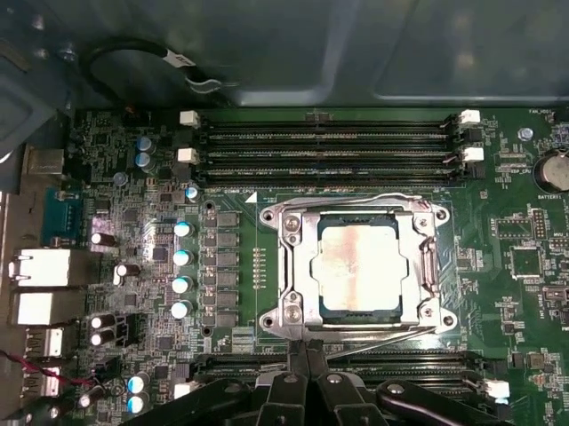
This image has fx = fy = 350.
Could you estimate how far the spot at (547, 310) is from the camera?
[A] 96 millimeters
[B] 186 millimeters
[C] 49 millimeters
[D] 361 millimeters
B

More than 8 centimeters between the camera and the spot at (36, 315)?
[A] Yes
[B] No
A

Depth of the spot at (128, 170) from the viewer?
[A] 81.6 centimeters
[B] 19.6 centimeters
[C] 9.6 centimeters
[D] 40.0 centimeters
B

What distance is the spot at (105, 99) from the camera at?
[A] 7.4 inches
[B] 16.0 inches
A

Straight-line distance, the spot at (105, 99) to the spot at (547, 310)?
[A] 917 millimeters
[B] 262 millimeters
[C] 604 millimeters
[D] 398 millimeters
B

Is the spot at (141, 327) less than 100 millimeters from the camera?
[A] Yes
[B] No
B

